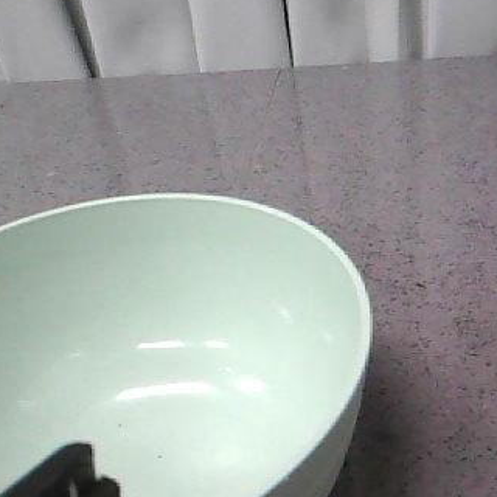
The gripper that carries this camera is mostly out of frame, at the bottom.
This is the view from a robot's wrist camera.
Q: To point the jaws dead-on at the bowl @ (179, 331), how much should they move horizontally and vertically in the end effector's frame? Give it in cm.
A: Left: 7.9 centimeters / down: 8.0 centimeters.
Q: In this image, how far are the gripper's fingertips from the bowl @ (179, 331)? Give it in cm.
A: 26.2 centimeters.
